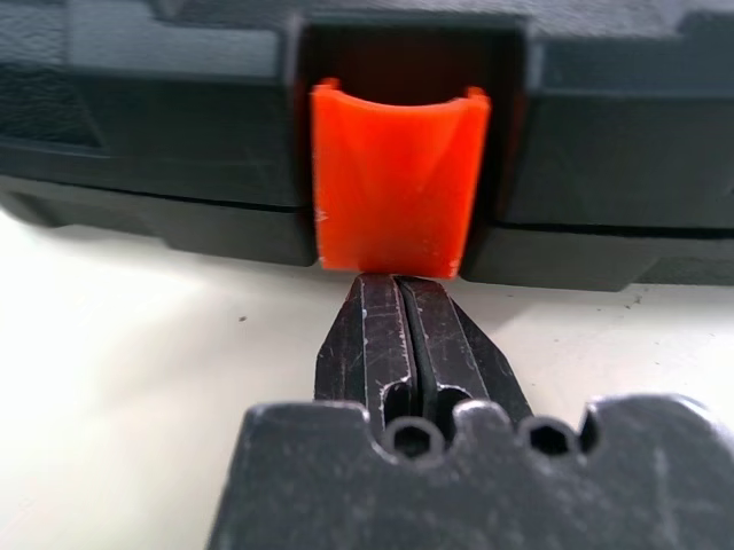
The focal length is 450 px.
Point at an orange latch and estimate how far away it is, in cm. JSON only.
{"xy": [397, 179], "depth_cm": 7.2}
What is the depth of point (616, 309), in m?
0.107
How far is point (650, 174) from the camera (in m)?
0.069
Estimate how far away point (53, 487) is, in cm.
9.1
